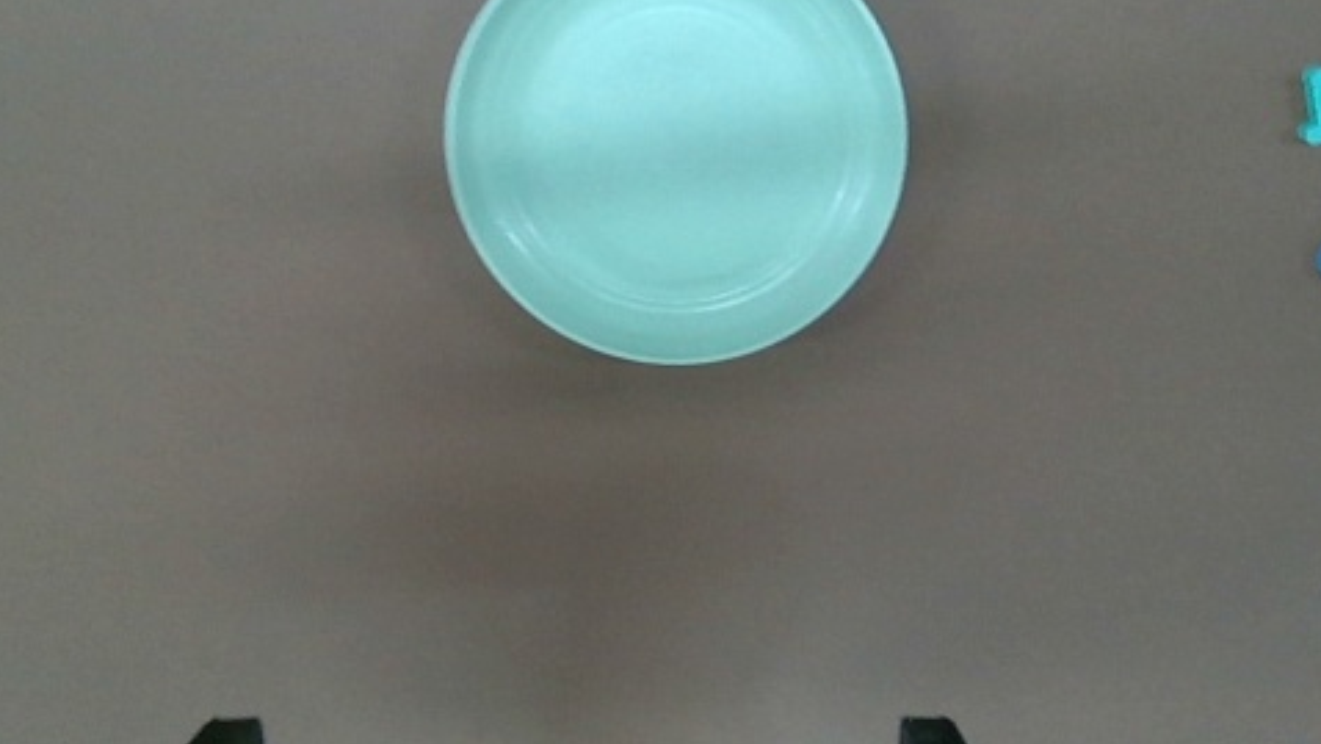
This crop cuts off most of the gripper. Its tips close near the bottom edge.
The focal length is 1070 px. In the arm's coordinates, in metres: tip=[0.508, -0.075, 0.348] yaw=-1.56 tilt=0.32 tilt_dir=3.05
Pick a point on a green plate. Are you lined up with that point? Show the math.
Green plate: at (678, 114)
Where the gripper would land: (651, 171)
Offset right in the image ≈ 0.012 m
Offset up in the image ≈ 0.025 m
Image right, in the arm's axes = (cos(yaw), sin(yaw)) = (cos(-1.56), sin(-1.56)) = (0.011, -1.000)
Image up, in the arm's axes = (-sin(yaw), cos(yaw)) = (1.000, 0.011)
Move = offset right × image right + offset up × image up = 0.012 × (0.011, -1.000) + 0.025 × (1.000, 0.011) = (0.025, -0.012) m
Goal = tip + move = (0.508, -0.075) + (0.025, -0.012) = (0.533, -0.087) m
Length of the move = √(0.025² + (-0.012)²) = 0.028 m
Lined up (within 0.02 m)? 0.028 ≥ 0.02, so no
